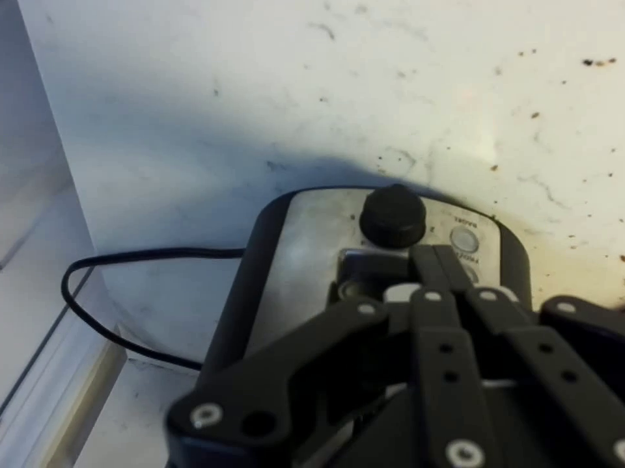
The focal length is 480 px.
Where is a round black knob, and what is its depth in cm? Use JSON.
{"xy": [391, 220], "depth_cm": 20.1}
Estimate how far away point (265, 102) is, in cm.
22.1
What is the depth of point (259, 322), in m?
0.19
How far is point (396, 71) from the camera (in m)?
0.20
